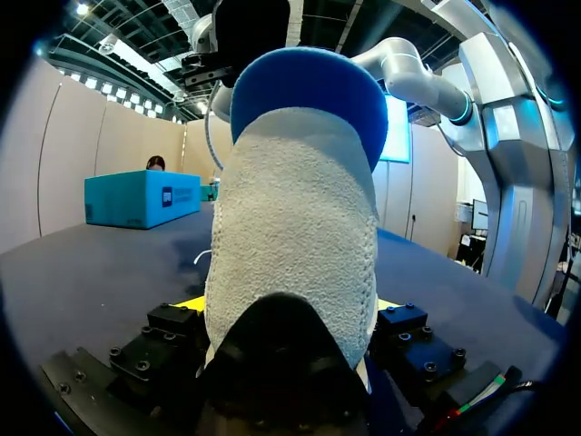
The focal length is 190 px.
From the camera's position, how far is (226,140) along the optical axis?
92.84 inches

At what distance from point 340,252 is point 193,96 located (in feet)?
20.383

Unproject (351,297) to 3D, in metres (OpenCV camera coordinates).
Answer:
(0.024, 0.028, 0.066)

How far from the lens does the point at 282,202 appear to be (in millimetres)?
71

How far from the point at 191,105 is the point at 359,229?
6.432 meters

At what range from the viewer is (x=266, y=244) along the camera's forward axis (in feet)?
0.222

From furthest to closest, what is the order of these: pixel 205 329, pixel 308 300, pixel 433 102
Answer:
pixel 433 102 > pixel 205 329 > pixel 308 300

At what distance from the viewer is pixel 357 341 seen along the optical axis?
0.063m

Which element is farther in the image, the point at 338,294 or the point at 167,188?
the point at 167,188

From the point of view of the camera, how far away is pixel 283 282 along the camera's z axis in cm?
6.4

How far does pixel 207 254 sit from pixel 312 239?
0.806ft

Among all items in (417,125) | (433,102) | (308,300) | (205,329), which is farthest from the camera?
(417,125)

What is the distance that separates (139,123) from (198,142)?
3.187 feet

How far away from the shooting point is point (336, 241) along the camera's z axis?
0.226ft

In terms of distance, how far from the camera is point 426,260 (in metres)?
0.277

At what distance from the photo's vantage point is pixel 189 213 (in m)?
0.614

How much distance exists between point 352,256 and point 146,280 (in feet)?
0.699

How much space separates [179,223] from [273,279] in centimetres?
49.1

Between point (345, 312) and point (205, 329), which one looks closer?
point (345, 312)

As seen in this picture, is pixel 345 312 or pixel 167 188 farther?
pixel 167 188

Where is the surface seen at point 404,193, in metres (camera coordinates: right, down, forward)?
(1.448, -0.369, 2.076)

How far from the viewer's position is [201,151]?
2.432m

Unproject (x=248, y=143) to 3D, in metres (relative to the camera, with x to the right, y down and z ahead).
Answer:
(-0.018, -0.035, 0.079)
